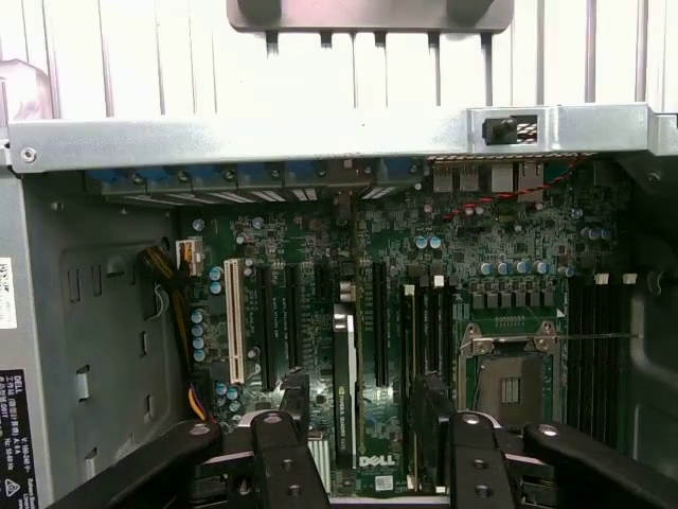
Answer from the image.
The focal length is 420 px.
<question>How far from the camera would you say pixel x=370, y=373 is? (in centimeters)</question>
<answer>30.0</answer>
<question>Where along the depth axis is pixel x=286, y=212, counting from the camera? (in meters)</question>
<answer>0.292</answer>
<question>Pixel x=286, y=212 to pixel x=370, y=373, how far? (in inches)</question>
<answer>5.1</answer>
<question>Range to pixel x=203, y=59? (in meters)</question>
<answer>0.298</answer>
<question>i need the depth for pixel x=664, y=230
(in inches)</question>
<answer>10.7</answer>
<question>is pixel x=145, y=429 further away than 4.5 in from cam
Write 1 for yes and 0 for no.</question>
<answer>1</answer>
